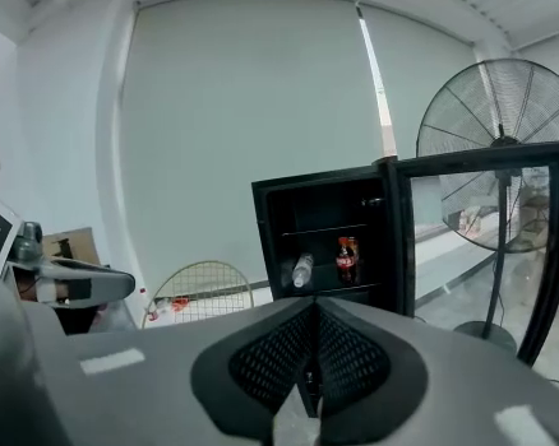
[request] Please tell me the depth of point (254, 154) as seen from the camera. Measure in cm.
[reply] 107.1 cm
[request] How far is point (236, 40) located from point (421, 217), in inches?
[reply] 55.5 in
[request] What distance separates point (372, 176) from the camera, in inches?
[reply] 17.3 in
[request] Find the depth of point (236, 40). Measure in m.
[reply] 0.924 m
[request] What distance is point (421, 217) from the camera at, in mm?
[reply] 367 mm
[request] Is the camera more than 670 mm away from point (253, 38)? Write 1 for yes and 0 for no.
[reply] 1
